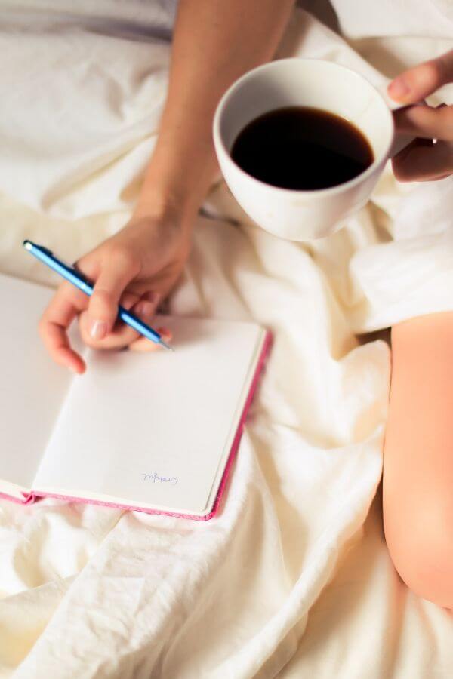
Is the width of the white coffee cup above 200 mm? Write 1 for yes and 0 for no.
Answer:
0
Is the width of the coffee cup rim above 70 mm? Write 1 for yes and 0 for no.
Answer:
1
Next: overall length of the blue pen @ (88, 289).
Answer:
129 mm.
